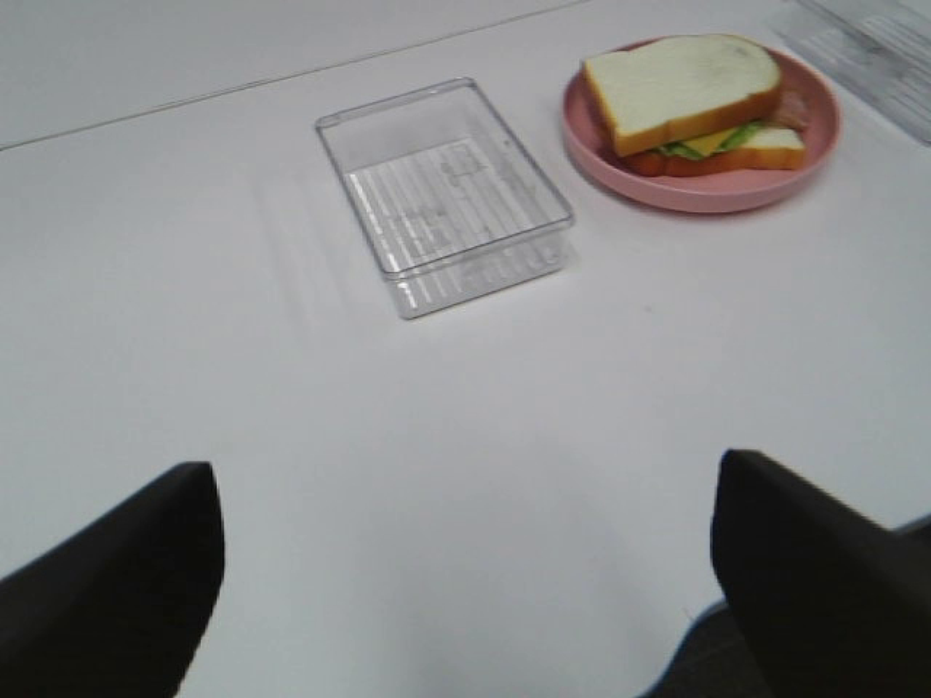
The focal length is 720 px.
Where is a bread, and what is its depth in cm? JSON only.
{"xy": [677, 87], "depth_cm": 53.0}
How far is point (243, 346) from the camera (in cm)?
47.2
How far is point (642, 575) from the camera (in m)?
0.356
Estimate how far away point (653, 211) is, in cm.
52.9
